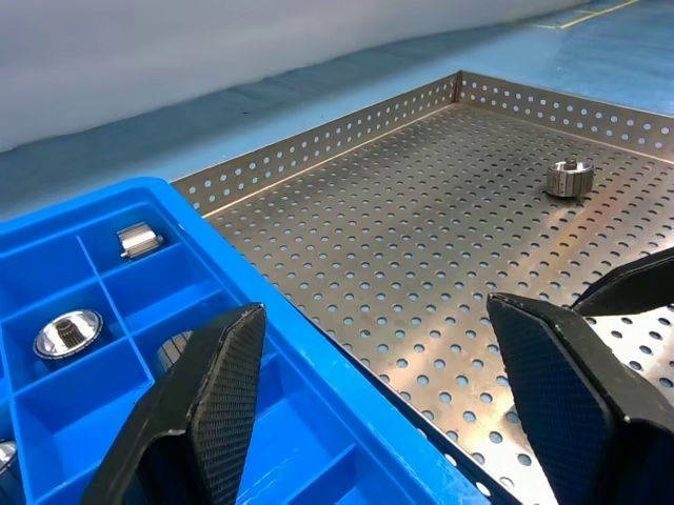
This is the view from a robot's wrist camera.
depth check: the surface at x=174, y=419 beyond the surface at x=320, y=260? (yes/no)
No.
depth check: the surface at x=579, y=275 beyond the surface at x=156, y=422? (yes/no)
Yes.
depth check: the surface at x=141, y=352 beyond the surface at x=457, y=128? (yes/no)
No.
